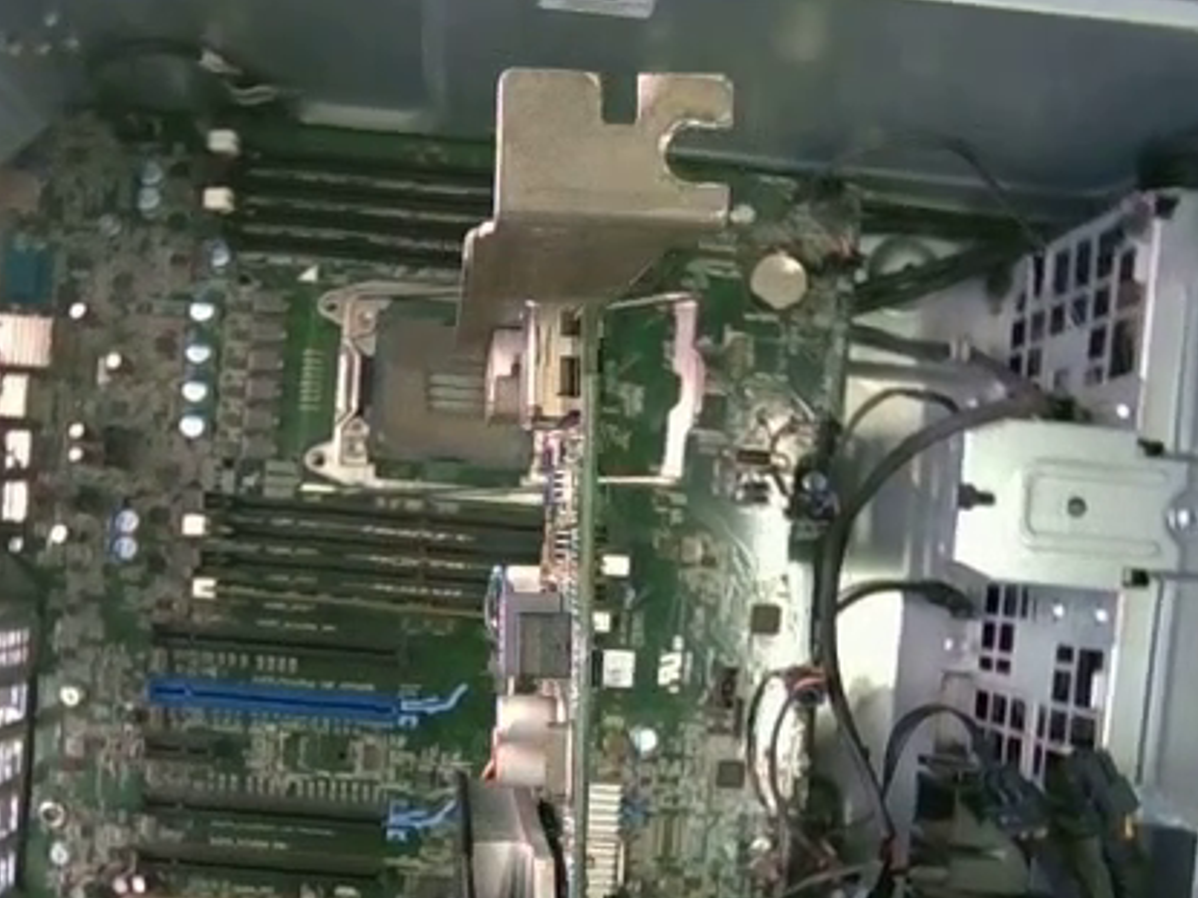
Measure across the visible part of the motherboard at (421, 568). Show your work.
True size: about 28.5 cm
Edges: (28, 563), (810, 574)
Apparent size = sqrt((810 - 28)^2 + (574 - 563)^2) = 782 px
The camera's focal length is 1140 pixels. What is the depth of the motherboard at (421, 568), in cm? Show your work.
Depth = focal length * true size / apparent size = 1140 * 28.5 / 782 = 41.5 cm
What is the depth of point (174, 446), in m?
0.411
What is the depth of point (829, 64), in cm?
31.7
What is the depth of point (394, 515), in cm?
41.0
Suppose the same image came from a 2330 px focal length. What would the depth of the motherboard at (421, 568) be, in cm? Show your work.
Depth = focal length * true size / apparent size = 2330 * 28.5 / 782 = 84.9 cm
